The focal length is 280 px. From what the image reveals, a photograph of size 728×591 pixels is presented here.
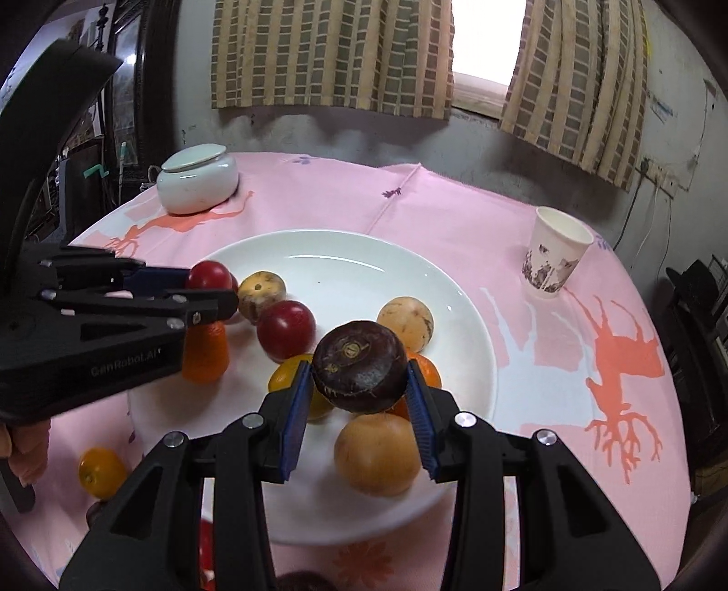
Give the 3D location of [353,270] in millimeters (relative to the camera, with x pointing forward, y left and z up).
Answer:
(251, 6, 24)

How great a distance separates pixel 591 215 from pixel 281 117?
3.845 ft

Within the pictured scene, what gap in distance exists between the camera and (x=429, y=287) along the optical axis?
0.227 metres

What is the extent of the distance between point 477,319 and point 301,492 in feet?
0.532

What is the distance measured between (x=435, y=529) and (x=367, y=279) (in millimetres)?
201

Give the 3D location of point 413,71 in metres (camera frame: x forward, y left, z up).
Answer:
(0.566, -0.144, 0.610)

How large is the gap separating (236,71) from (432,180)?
3.036 feet

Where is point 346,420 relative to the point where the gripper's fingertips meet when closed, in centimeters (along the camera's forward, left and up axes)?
(2.9, 0.9, -3.8)

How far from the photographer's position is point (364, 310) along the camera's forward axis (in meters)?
0.226

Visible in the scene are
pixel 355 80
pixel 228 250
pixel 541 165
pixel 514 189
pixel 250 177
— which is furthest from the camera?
pixel 514 189

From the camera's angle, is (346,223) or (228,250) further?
(346,223)

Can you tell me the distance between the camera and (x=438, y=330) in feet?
0.676

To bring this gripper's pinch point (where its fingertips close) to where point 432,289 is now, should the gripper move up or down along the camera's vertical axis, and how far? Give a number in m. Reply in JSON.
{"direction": "up", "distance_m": 0.043}

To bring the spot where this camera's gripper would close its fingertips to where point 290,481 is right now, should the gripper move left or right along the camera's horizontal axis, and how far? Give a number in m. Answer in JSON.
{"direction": "left", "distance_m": 0.040}

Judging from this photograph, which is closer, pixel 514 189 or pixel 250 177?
pixel 250 177

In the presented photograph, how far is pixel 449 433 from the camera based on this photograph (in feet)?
0.237

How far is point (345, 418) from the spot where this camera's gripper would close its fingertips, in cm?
5.0

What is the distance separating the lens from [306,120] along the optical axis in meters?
0.853

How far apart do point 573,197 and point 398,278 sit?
0.868m

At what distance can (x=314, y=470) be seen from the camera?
13.3 cm

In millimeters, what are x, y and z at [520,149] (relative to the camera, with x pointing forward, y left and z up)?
(679, -500, 458)

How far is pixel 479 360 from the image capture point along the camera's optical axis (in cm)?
17.2

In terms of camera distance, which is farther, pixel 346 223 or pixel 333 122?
pixel 333 122

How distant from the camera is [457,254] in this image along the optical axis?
0.297 meters

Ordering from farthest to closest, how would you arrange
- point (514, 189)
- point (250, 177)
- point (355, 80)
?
point (514, 189)
point (355, 80)
point (250, 177)

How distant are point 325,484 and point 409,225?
0.933 ft

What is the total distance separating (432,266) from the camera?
232 millimetres
